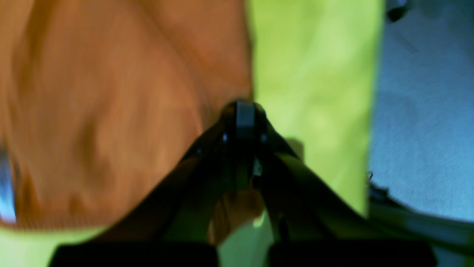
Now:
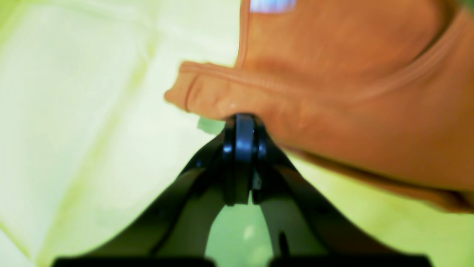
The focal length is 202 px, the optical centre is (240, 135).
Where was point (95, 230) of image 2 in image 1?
out of view
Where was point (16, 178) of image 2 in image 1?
out of view
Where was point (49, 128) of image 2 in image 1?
out of view
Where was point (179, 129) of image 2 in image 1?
out of view
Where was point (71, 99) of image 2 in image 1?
out of view
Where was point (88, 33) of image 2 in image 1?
out of view
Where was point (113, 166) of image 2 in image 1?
out of view
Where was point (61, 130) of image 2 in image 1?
out of view
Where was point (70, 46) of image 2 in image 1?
out of view
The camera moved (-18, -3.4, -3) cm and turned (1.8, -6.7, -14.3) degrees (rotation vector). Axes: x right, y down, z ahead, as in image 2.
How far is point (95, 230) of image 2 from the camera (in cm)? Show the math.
Same point in image 1: out of view, so can't triangulate
Depth ~ 13.9 cm
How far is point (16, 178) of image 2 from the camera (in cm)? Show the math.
Same point in image 1: out of view, so can't triangulate
Depth ~ 14.8 cm
